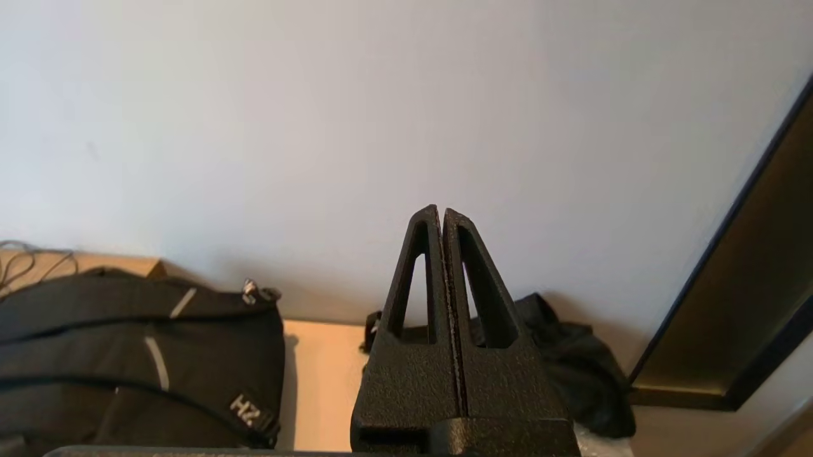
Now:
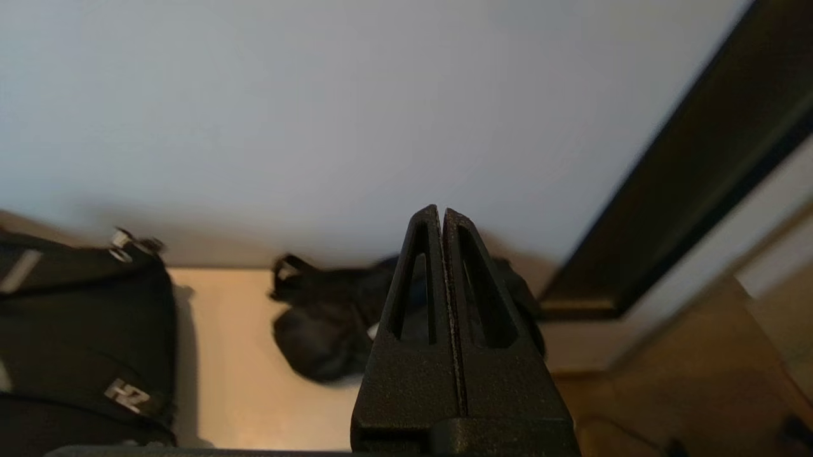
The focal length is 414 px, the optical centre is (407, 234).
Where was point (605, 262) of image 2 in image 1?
[704, 338]
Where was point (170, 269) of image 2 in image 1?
[283, 318]
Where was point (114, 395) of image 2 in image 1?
[236, 407]
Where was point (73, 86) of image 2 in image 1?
[235, 167]
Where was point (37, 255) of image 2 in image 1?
[193, 293]
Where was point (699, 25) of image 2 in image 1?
[764, 95]
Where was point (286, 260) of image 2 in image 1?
[377, 317]
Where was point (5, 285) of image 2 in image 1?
[173, 312]
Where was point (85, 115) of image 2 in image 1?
[238, 189]
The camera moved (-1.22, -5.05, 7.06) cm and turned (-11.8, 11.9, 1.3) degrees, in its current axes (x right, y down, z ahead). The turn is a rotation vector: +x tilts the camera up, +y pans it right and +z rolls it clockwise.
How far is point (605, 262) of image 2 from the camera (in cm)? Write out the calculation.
In image 1: (704, 338)
Lens distortion: small
Without the rotation = (704, 338) rotated by (11.8, -11.9, -1.3) degrees = (585, 239)
Disparity in y = 239 - 262 = -23 px
Pixels from centre = 239 - 234 = 5 px
Depth = (focal length × move down - pixels from centre × move ahead) / disparity = (414 × (-5.05) - 5 × 7.06) / (-23) = (-2090.7 - 35.3) / (-23) = -2126 / (-23) = 92.4 cm
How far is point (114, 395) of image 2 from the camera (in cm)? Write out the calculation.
In image 1: (236, 407)
Lens distortion: small
Without the rotation = (236, 407) rotated by (11.8, -11.9, -1.3) degrees = (144, 332)
Disparity in y = 332 - 395 = -63 px
Pixels from centre = 332 - 234 = 98 px
Depth = (focal length × move down - pixels from centre × move ahead) / disparity = (414 × (-5.05) - 98 × 7.06) / (-63) = (-2090.7 - 691.88) / (-63) = -2782.58 / (-63) = 44.2 cm
